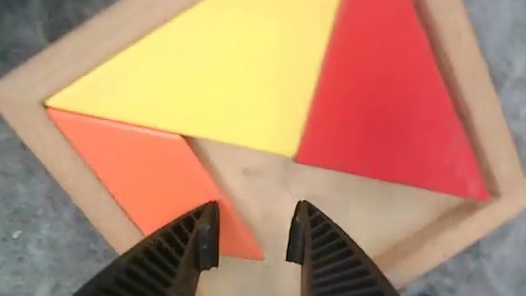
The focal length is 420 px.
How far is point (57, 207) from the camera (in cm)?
12.3
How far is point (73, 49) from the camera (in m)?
0.104
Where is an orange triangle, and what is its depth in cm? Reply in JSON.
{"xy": [151, 171], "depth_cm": 11.6}
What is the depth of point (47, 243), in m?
0.126
